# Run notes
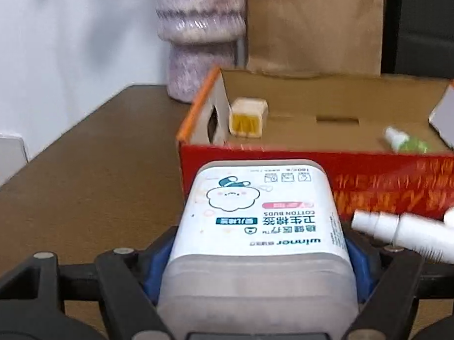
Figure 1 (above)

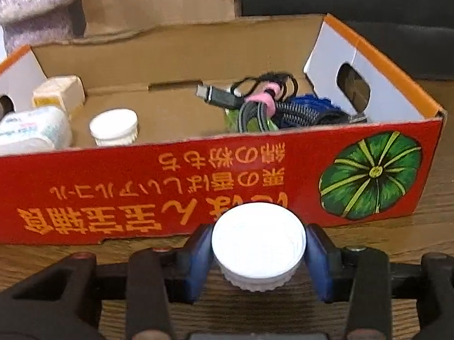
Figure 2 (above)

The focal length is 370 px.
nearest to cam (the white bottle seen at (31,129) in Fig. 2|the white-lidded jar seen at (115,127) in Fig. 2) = white bottle
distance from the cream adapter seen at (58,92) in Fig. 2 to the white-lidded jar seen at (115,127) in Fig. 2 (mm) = 86
